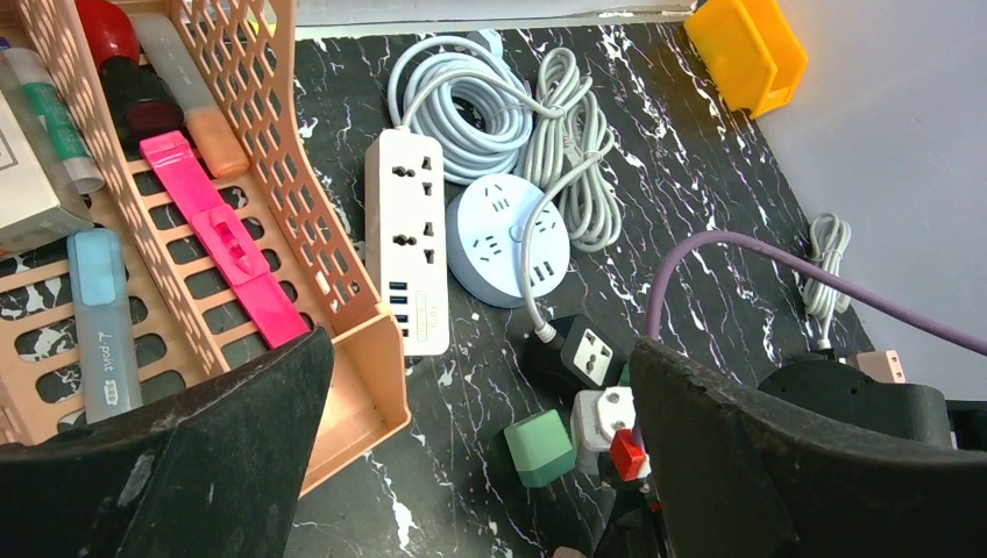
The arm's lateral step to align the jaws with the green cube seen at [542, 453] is 4.5 centimeters right.
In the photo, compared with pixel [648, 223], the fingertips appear lower.
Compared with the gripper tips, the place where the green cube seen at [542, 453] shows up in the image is lower.
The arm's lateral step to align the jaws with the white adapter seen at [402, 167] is 5.5 centimeters left.
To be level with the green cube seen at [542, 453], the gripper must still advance 5.5 centimeters.
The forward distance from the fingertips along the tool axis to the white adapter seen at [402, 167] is 20.6 centimeters.
